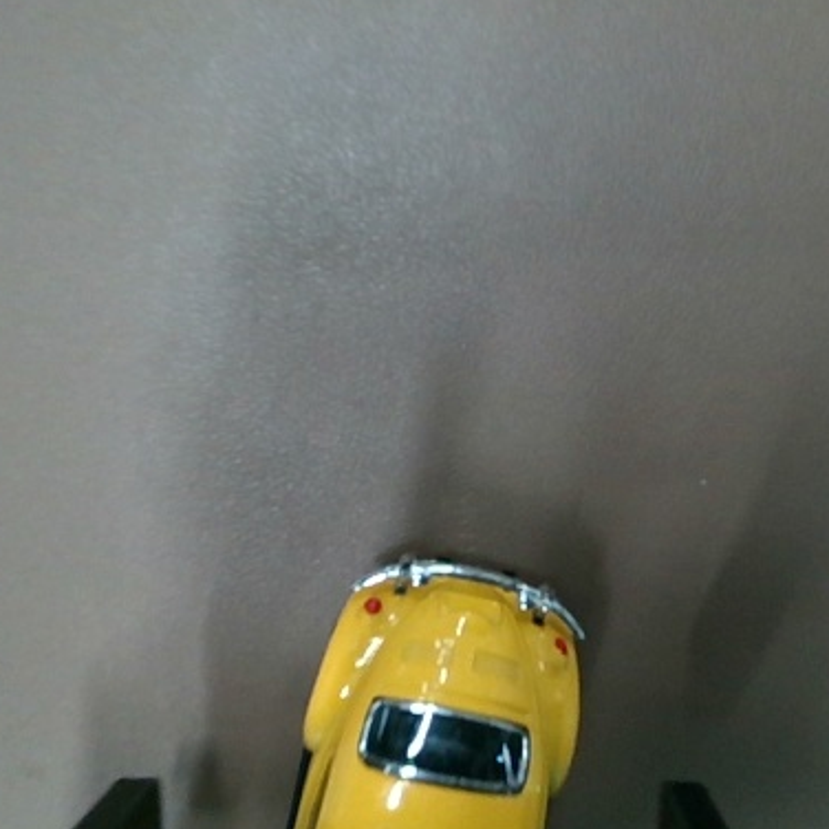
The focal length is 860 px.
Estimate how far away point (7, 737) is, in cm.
15.7
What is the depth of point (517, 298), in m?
0.15
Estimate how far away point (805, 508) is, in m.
0.15
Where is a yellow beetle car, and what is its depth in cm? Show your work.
Pixel: (444, 704)
Edge pixels: (300, 767), (544, 822)
Span in pixels = sqrt((544 - 300)^2 + (822 - 767)^2) = 250 px
Actual span ≈ 4.0 cm
Depth = focal length * actual span / span in pixels = 860 * 4.0 / 250 = 13.8 cm
